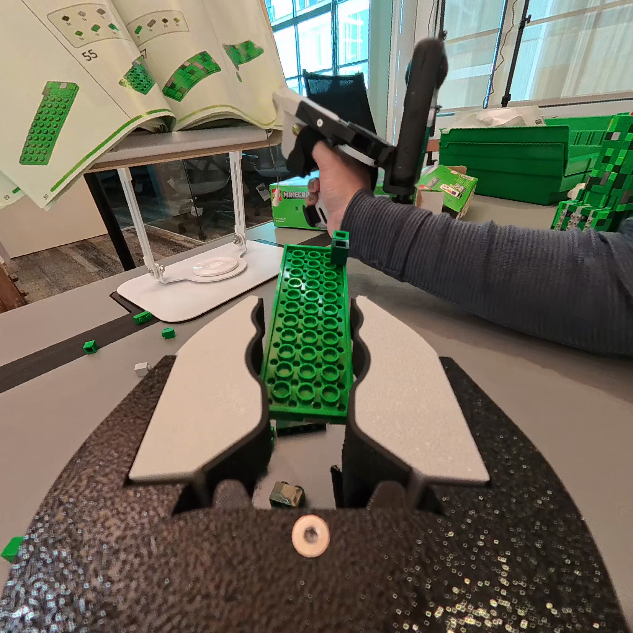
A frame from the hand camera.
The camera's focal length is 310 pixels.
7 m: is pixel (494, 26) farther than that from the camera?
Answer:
no
